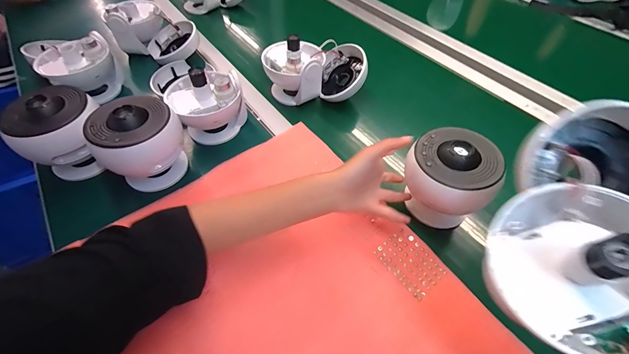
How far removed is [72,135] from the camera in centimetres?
39.0

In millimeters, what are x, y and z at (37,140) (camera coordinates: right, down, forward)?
(-355, -47, 373)

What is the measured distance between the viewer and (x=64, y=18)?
0.86 meters

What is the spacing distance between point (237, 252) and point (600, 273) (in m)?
0.33

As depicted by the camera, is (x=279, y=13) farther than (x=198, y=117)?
Yes

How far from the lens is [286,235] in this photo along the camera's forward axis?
38.4 centimetres

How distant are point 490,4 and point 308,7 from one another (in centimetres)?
92.5

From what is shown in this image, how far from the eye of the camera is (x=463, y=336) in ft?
1.05

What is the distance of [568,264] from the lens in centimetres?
20.7

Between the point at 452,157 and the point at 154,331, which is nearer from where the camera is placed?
the point at 154,331

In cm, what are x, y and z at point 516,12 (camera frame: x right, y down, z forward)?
(87.1, -70.7, 125.3)

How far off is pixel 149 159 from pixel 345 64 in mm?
403

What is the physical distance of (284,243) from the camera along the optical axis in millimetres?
378

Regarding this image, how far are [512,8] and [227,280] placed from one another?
1.58 m

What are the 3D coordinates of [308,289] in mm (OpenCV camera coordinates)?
(-7, 136, 354)

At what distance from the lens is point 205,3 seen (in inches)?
30.81

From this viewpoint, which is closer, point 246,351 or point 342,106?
point 246,351

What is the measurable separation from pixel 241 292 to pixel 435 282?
23.7 centimetres

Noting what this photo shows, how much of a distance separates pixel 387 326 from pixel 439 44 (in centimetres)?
69.0

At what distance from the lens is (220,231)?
334 mm

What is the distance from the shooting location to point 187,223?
33.1 centimetres

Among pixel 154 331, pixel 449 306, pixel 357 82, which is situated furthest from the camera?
pixel 357 82

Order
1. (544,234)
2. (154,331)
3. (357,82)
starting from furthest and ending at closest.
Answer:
1. (357,82)
2. (154,331)
3. (544,234)
